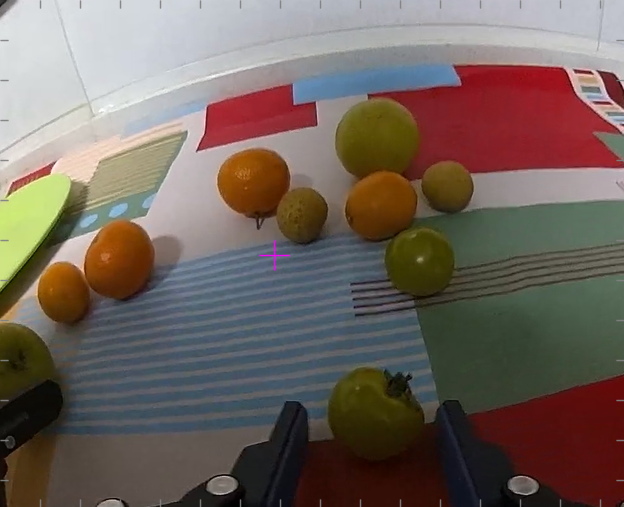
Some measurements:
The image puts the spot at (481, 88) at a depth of 312 mm.
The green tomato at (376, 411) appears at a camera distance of 101 mm.
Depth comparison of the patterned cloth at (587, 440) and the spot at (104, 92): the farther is the spot at (104, 92).
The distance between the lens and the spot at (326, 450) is 117 mm.
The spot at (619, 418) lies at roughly 97 mm from the camera.
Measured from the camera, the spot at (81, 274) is 190 mm away.
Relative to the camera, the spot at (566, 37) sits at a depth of 324 mm.
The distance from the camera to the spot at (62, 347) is 178 mm.
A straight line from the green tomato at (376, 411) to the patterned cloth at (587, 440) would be 76 mm long.
